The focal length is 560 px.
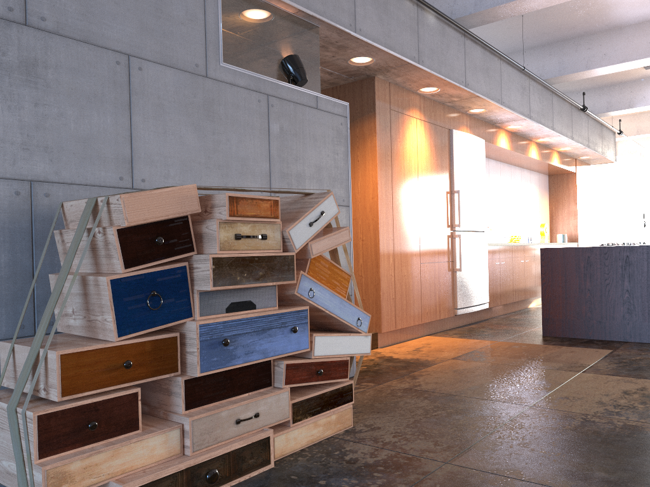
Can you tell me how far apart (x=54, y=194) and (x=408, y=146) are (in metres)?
4.10

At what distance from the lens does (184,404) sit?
2.33 m

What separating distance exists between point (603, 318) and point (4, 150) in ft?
17.7

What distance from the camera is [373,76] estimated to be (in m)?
5.58

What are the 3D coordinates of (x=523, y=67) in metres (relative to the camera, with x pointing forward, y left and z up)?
(7.24, -2.25, 2.43)

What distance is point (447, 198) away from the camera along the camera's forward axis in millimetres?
6776

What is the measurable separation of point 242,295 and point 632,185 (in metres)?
18.4

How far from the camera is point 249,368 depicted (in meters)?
2.61

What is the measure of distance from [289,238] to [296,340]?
0.52 meters

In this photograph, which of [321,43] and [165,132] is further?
[321,43]

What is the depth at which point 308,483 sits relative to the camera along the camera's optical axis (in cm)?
237

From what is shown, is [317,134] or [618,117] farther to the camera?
[618,117]

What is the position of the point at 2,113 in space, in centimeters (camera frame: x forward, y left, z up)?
(243, 150, 61)

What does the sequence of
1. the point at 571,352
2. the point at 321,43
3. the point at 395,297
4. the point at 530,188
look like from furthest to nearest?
the point at 530,188
the point at 395,297
the point at 571,352
the point at 321,43

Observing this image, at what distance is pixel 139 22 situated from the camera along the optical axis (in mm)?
2968

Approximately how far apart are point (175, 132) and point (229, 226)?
987 mm

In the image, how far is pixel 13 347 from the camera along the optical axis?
214 cm

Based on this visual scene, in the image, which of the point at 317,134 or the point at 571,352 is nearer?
the point at 317,134

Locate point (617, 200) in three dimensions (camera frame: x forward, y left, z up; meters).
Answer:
(15.76, -7.52, 1.55)

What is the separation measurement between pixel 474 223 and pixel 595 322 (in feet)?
6.59

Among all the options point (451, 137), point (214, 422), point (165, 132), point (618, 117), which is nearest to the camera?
point (214, 422)

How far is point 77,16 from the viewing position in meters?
2.70

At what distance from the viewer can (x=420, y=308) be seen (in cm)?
621
